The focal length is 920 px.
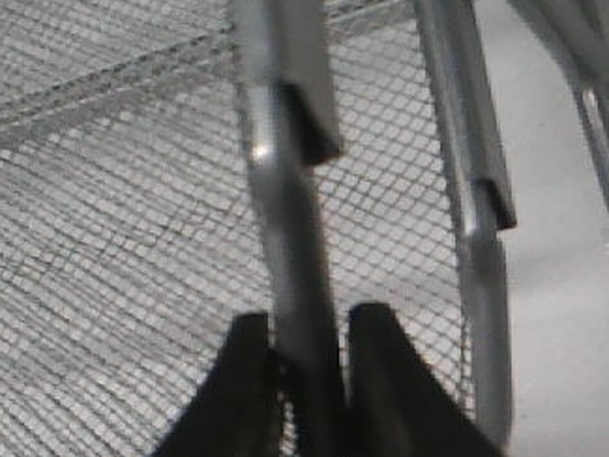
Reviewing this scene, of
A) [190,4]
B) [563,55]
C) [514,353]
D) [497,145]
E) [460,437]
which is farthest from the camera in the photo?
[190,4]

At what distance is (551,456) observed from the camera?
0.698 feet

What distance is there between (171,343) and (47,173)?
7.2cm

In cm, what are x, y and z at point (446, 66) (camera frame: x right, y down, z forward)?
(2.4, -2.7, 15.1)

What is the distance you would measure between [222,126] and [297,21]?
168mm

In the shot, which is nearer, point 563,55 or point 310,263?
point 310,263

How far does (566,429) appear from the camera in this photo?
21.1 centimetres

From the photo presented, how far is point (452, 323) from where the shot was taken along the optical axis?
22.7 cm

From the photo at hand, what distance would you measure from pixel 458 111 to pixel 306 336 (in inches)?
2.37

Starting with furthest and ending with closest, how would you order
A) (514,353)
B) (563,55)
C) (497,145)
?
1. (514,353)
2. (563,55)
3. (497,145)

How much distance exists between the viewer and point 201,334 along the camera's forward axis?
0.860 ft

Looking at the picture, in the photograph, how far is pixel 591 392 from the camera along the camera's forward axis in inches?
8.24

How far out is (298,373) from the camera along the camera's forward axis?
0.099 metres

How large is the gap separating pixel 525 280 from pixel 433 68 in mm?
82

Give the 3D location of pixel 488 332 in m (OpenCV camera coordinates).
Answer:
(0.030, 0.017, 0.156)

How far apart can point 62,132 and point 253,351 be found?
0.208 meters

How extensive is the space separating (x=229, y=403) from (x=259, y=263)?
16.2 cm

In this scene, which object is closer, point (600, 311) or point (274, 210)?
point (274, 210)

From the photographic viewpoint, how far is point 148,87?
0.277 meters

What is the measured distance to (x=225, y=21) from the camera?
0.263m

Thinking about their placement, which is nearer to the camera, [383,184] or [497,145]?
[497,145]

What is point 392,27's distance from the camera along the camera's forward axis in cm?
24.0

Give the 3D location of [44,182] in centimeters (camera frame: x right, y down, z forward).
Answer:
(-8.3, -1.5, 29.5)
